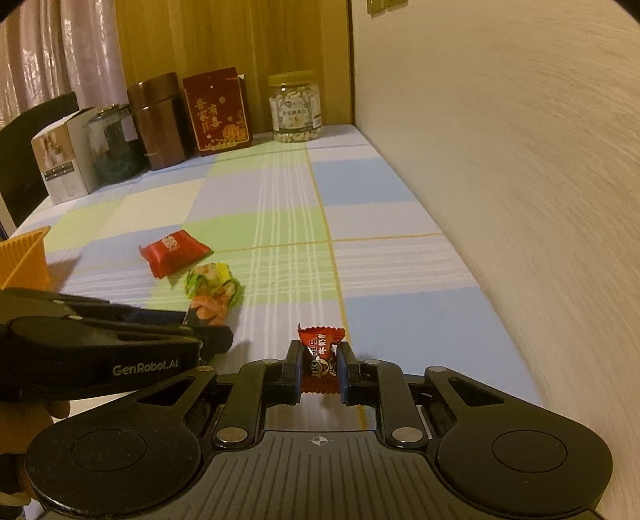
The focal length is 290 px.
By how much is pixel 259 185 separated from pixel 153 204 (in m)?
0.17

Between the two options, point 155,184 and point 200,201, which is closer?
point 200,201

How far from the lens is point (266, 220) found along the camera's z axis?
33.2 cm

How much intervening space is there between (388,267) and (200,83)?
19.01 inches

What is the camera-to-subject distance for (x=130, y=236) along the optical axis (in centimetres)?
34.2

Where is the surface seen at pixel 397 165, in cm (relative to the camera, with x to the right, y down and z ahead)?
(11.6, -16.5, 41.1)

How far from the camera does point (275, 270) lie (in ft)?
0.88

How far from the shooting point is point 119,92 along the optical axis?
1075 millimetres

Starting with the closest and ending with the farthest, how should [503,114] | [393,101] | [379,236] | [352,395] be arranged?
[352,395]
[503,114]
[379,236]
[393,101]

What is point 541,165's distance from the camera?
13.9cm

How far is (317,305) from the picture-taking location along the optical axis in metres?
0.23

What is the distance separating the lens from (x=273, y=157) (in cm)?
48.8

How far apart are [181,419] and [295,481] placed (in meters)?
0.03

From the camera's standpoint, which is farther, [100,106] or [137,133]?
[100,106]

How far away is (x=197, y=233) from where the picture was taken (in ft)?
1.07

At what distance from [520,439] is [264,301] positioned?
21.1 cm

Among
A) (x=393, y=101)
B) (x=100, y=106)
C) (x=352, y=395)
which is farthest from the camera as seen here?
(x=100, y=106)

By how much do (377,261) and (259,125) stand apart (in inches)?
19.75

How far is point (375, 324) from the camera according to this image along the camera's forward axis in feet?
0.70

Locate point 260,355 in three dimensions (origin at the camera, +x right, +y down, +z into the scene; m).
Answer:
(-0.040, 0.055, 0.201)

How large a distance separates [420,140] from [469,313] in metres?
0.22

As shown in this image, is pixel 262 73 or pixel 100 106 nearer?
pixel 262 73

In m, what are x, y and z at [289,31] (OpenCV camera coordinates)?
(-0.060, -0.509, 0.462)
